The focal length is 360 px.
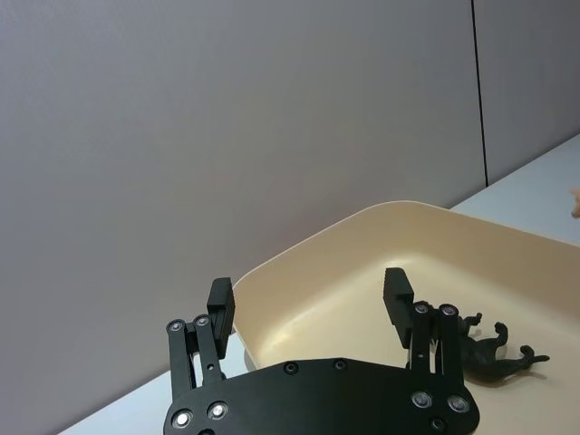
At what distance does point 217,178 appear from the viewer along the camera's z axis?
0.357 m

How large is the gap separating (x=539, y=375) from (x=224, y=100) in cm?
35.1

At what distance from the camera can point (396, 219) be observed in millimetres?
427

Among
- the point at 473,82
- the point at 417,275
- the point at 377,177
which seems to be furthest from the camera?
the point at 473,82

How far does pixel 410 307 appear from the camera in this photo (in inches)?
6.04

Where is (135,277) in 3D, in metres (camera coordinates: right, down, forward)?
(-0.149, 0.057, 0.344)

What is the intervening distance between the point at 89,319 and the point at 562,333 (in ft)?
1.364

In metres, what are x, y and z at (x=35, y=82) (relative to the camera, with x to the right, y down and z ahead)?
(-0.192, -0.104, 0.267)

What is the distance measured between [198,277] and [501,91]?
51.8 cm

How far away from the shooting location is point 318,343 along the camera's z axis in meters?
0.346

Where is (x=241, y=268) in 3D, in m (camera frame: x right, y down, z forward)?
(-0.053, 0.055, 0.398)

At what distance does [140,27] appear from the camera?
0.291 meters

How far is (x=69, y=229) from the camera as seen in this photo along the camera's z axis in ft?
1.000

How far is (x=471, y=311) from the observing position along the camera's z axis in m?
0.342

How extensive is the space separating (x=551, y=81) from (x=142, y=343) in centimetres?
73.4

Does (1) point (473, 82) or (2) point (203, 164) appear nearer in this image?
(2) point (203, 164)

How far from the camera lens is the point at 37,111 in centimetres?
27.3

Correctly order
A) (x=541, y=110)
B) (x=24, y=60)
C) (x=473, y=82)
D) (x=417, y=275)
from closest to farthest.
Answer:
(x=24, y=60) < (x=417, y=275) < (x=473, y=82) < (x=541, y=110)

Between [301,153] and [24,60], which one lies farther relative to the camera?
[301,153]

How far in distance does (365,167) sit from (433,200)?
0.483 feet

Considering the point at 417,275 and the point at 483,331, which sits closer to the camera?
the point at 483,331

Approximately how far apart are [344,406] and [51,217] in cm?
29.5

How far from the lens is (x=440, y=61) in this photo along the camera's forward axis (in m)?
0.460
